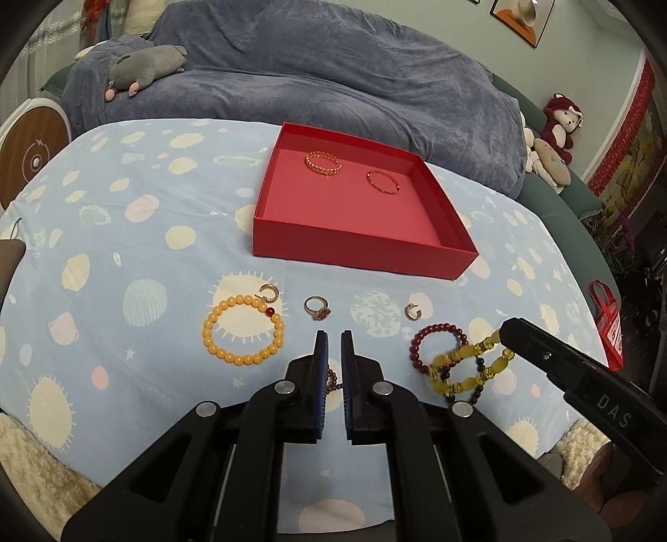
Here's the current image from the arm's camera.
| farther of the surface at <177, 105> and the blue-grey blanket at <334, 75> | blue-grey blanket at <334, 75> |
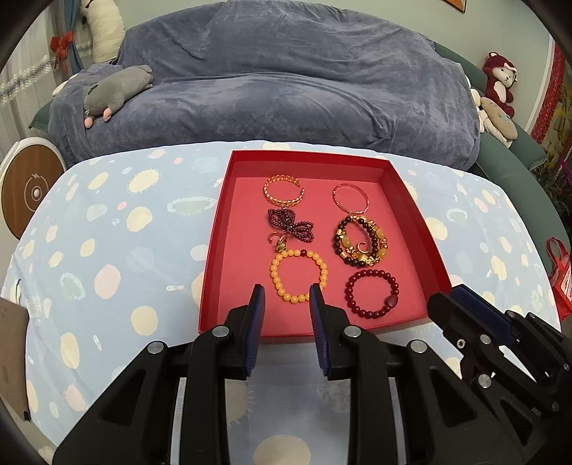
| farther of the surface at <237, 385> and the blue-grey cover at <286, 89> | blue-grey cover at <286, 89> |
